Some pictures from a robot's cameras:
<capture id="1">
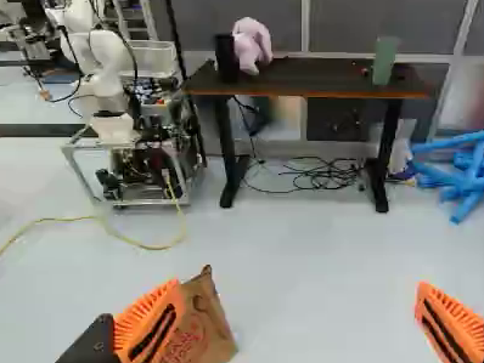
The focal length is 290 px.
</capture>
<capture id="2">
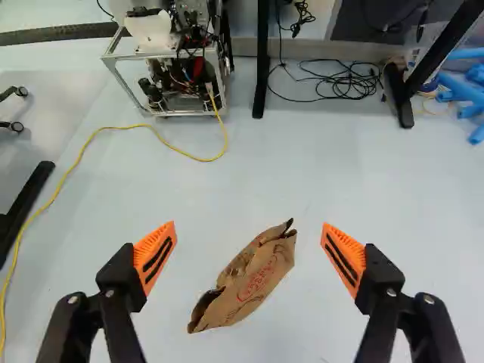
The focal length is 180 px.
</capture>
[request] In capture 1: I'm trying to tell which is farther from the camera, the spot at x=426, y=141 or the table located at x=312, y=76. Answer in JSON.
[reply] {"estimate": "spot at x=426, y=141"}
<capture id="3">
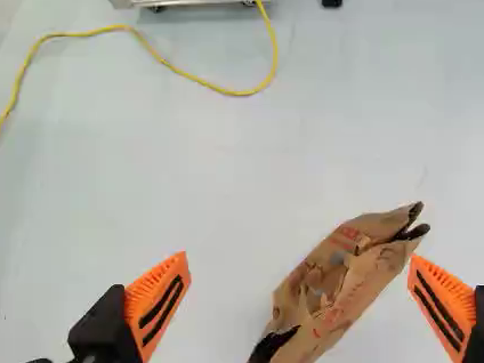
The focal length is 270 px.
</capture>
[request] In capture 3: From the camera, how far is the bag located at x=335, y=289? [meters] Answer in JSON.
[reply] {"estimate_m": 0.39}
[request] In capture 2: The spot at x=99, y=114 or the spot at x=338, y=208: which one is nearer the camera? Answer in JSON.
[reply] {"estimate": "spot at x=338, y=208"}
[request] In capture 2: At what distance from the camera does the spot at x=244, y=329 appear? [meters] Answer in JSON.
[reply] {"estimate_m": 0.69}
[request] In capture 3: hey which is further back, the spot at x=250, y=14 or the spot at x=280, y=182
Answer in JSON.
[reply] {"estimate": "spot at x=250, y=14"}
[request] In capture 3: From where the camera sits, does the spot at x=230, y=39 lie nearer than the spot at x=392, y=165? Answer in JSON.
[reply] {"estimate": false}
